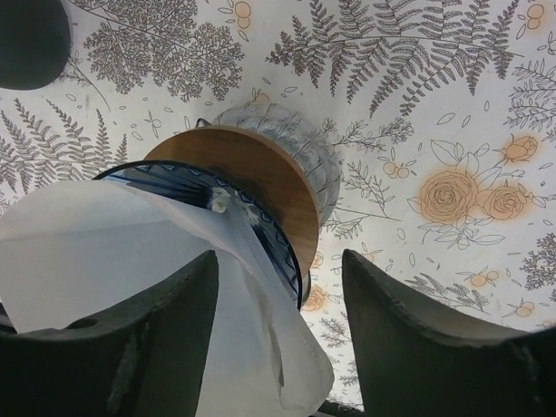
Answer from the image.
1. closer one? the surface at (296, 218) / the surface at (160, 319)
The nearer one is the surface at (160, 319).
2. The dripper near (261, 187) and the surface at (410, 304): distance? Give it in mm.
approx 96 millimetres
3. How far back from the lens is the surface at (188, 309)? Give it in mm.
It's about 103 millimetres away.
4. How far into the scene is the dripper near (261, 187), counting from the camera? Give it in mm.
The depth is 167 millimetres.
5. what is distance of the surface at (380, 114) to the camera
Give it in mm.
249 millimetres from the camera.
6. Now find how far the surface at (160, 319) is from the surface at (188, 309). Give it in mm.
I get 22 millimetres.
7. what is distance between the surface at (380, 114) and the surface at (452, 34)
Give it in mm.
~64 millimetres
